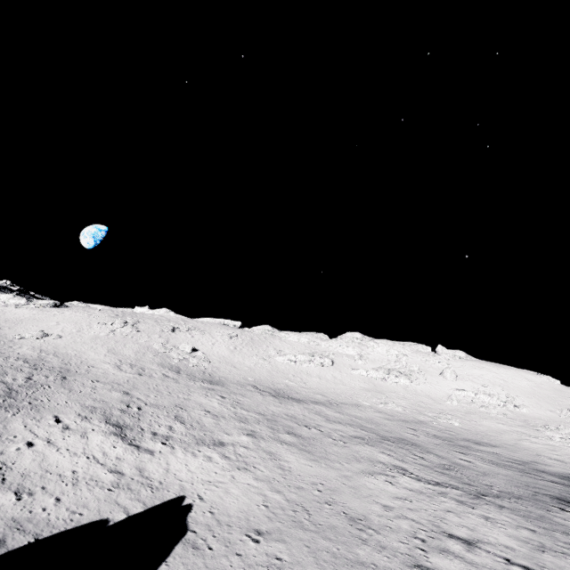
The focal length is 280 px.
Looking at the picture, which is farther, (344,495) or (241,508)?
(344,495)

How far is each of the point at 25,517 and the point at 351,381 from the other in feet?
161

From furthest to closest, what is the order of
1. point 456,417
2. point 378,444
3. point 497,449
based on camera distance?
point 456,417 > point 497,449 > point 378,444

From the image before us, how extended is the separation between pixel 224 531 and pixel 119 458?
910 centimetres

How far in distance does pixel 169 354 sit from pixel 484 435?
156 feet

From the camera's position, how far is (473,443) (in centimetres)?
3328

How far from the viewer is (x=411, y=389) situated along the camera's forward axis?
174ft

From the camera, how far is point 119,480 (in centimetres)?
1588

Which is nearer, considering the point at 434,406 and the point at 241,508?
the point at 241,508

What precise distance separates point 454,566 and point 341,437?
1551 cm

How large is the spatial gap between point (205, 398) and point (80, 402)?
38.4 feet

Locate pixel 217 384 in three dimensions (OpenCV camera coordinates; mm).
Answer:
(-9386, 13861, 39781)

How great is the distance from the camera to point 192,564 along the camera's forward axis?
10.9m

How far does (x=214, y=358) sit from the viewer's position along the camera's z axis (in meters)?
51.9

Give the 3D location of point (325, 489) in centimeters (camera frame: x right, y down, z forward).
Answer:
(247, 1245, 1736)

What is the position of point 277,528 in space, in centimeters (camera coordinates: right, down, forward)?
(-36, 1146, 1341)

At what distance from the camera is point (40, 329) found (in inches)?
1815

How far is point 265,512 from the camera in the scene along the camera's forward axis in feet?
48.1

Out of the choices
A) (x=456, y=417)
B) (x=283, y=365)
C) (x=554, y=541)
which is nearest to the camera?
(x=554, y=541)

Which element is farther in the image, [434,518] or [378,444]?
[378,444]

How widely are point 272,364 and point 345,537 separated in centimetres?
4362

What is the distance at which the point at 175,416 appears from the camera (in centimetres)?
2545

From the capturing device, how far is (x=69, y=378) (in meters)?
29.0
